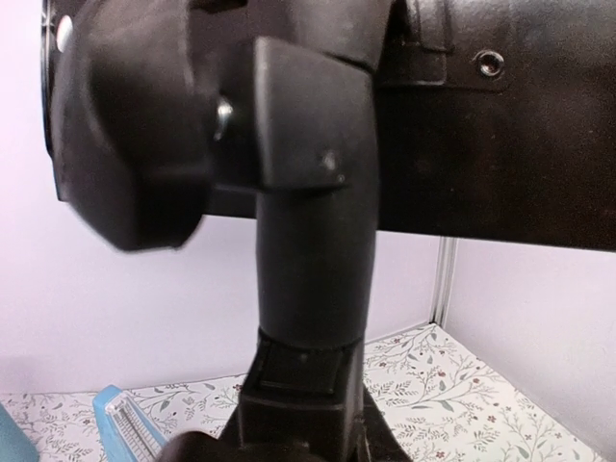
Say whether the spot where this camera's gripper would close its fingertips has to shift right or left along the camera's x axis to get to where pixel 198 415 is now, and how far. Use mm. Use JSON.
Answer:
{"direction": "left", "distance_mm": 193}

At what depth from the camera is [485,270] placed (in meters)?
0.640

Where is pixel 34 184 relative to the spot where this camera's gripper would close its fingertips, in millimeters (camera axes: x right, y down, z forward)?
(-452, -122, 322)

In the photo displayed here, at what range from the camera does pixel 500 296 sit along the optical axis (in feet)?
1.981

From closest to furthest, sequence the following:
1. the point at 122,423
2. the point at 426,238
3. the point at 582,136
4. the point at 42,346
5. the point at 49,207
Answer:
1. the point at 582,136
2. the point at 122,423
3. the point at 49,207
4. the point at 42,346
5. the point at 426,238

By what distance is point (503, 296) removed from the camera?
59.4 centimetres

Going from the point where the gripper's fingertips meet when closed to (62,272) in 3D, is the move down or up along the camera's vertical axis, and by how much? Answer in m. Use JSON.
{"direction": "down", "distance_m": 0.030}

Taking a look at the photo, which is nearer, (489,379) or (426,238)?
(489,379)

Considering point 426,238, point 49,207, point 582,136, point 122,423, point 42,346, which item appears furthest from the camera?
point 426,238

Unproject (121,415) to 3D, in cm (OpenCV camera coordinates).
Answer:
(-21.6, 22.3, 30.2)

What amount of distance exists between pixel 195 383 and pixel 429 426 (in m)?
0.454

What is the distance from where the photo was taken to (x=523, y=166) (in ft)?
0.214

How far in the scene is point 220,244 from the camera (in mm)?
559

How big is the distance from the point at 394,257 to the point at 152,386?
0.586 m

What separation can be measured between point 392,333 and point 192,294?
18.96 inches

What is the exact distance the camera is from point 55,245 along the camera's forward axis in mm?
453

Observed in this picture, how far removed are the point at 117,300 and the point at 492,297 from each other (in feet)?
2.472

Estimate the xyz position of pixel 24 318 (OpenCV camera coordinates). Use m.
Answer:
(-0.536, 0.175, 0.451)

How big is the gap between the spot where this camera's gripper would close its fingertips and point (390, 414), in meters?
0.518

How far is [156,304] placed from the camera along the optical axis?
1.782 feet

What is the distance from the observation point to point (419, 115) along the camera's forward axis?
70mm

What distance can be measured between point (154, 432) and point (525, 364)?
2.233 ft

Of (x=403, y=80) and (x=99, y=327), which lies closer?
(x=403, y=80)

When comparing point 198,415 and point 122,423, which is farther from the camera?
point 198,415

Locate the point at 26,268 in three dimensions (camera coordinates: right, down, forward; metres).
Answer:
(-0.498, 0.074, 0.438)

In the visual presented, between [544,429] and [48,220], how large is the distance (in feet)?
3.053

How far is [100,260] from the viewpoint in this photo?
489 mm
